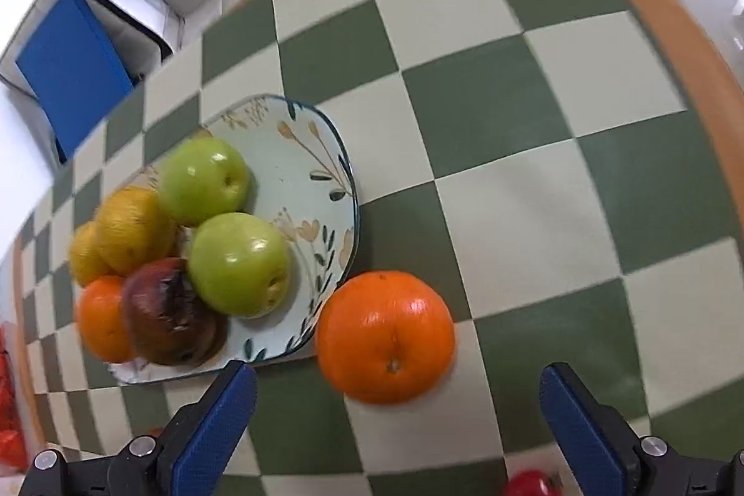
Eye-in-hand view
To get to the bright orange at (385, 337), must the dark red apple move right or left in the picture? right
Is the 3.9 centimetres opening of the gripper wide enough for the bright orange at (385, 337)? nope
On screen, must the floral plate at (305, 160) move down or up to reach the bright orange at (385, 337)? down
In terms of the image's left and right, which way does the floral plate at (305, 160) go to reach the dark red apple? left
In the image, to move the dark red apple to the floral plate at (305, 160), is the direction down or up? up
